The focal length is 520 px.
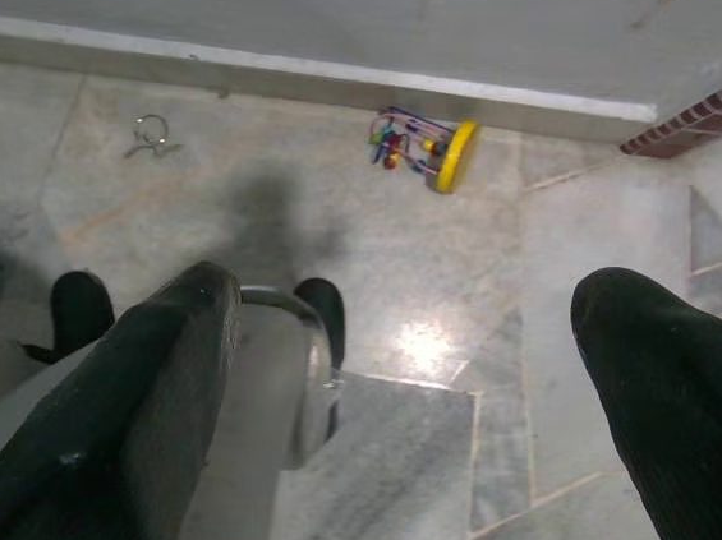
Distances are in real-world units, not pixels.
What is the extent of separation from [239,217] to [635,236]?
488 mm

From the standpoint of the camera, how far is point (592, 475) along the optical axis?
611 millimetres

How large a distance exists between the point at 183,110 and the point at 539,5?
433mm

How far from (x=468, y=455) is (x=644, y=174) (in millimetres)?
408

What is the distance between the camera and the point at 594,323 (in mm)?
93

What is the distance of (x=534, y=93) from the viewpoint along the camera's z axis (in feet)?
1.807

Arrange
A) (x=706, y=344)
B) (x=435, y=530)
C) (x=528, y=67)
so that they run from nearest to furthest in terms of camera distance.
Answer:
(x=706, y=344) < (x=528, y=67) < (x=435, y=530)

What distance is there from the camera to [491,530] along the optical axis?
611 mm

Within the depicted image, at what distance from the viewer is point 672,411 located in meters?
0.069

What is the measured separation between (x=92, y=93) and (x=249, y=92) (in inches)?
7.94

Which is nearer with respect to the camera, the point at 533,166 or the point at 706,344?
the point at 706,344

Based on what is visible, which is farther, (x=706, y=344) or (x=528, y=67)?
(x=528, y=67)

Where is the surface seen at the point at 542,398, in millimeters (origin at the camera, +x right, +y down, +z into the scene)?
(219, 156, 615)

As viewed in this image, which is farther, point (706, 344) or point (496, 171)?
point (496, 171)

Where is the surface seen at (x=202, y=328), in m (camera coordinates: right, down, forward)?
(-0.024, 0.009, 0.078)

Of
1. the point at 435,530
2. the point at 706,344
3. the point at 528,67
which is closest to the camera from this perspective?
the point at 706,344

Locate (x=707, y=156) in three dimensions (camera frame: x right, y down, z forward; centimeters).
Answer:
(43.0, -14.1, 62.2)

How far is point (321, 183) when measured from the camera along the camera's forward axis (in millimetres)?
627

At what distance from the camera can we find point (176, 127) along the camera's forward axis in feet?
2.076

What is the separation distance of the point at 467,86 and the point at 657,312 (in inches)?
20.47

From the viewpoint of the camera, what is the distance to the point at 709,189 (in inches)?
24.47

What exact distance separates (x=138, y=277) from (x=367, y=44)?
385 mm

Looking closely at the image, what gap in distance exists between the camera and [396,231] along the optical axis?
2.049ft
